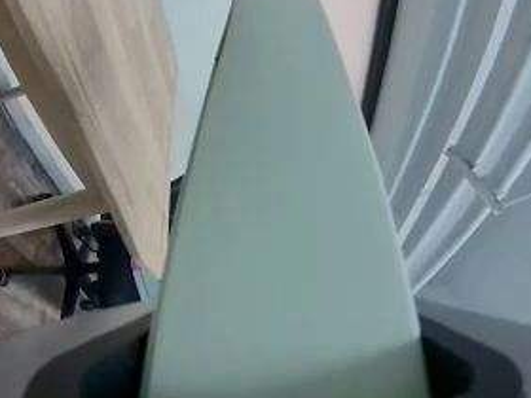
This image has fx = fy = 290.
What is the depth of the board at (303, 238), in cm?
9.6
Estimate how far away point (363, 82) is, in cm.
151.4
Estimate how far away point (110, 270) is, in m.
0.811
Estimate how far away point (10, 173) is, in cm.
84.7
